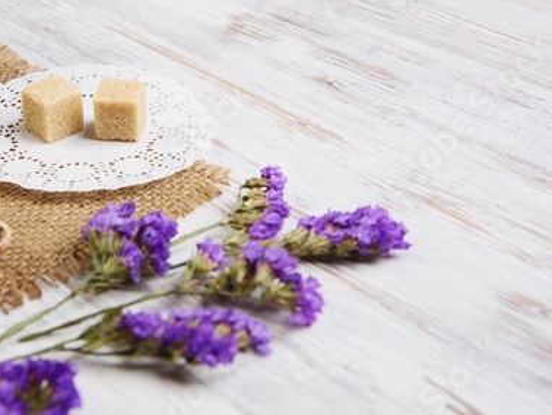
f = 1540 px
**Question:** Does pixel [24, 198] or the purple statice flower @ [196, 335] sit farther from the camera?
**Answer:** Pixel [24, 198]

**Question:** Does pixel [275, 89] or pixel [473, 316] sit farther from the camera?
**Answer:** Pixel [275, 89]

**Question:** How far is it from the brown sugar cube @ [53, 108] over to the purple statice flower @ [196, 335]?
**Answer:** 15.0 centimeters

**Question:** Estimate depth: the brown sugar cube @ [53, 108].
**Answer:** 65.4 centimeters

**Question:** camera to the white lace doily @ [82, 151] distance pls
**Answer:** 65.7 centimeters

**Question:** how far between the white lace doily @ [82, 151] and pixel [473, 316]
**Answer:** 18.3 centimeters

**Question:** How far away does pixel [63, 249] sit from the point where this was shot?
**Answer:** 60.6 centimeters

